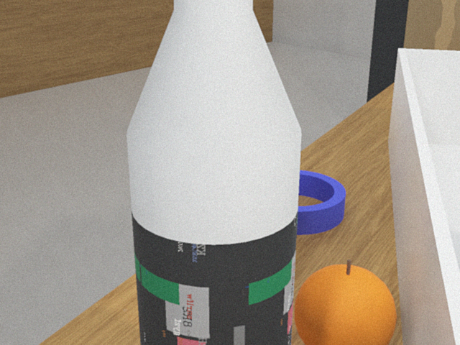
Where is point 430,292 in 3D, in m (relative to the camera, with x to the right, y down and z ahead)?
(0.103, 0.062, 0.318)

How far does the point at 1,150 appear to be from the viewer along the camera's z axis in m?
2.761

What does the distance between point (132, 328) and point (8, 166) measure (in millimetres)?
2322

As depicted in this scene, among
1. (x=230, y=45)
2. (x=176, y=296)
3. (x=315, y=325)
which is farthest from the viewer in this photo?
(x=315, y=325)

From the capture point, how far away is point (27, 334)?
61.63 inches

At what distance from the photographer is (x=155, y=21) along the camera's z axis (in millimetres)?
4163

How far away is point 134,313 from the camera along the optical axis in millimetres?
456

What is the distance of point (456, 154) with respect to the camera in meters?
0.747

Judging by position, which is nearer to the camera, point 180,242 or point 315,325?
point 180,242

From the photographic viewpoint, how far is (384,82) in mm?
2795

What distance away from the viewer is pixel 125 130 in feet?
9.899

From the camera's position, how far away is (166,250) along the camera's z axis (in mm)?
256

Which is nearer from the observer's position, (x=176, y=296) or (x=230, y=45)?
(x=230, y=45)

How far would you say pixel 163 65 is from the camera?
0.244m

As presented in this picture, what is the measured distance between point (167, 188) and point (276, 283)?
67 mm

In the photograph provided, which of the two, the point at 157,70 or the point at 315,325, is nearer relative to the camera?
the point at 157,70

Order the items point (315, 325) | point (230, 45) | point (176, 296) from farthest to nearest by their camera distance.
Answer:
point (315, 325)
point (176, 296)
point (230, 45)

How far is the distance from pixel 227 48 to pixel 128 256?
1738 millimetres

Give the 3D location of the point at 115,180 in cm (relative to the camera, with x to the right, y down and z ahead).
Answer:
(-45.7, 3.3, 245.6)

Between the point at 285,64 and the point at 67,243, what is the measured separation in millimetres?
2689

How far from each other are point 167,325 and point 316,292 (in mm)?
142

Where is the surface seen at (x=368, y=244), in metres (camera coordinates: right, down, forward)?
(0.124, 0.064, 0.551)

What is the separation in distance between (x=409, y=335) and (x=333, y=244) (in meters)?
0.165
